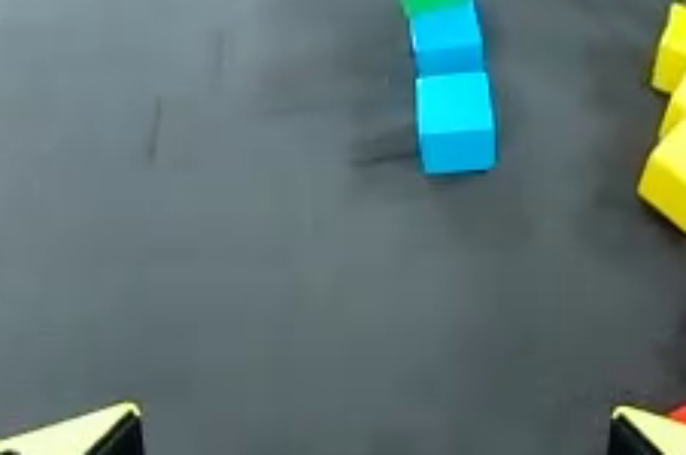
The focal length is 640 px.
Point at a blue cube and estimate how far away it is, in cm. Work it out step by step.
Position in the image: (453, 101)
Edges: (450, 74), (460, 170)
Apparent span = √((460 − 450)² + (170 − 74)²) = 97 px
Actual span ≈ 4.0 cm
Distance = focal length × actual span ÷ apparent span = 640 × 4.0 ÷ 97 = 26.4 cm
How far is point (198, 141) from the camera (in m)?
0.310
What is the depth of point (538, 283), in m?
0.242
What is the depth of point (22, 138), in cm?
33.8
